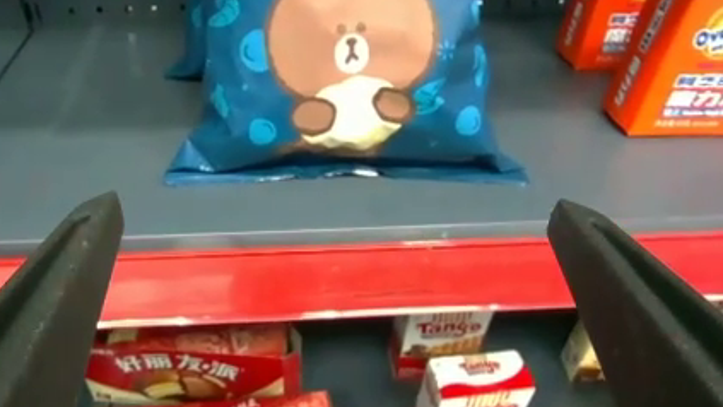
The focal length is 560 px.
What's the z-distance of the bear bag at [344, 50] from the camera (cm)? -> 28.6cm
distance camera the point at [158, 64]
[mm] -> 430mm
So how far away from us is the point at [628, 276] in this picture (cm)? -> 10.2cm
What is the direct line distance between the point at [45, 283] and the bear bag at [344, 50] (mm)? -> 221mm
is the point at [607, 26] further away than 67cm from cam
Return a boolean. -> false
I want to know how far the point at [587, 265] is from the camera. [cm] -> 11.3cm
